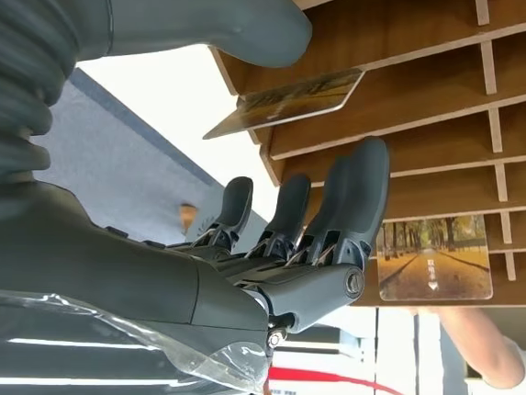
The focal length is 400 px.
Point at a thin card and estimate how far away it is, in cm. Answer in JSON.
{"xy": [433, 253], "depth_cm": 19.4}
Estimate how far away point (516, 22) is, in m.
0.128
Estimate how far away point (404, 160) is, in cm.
17.4
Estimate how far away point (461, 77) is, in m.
0.156
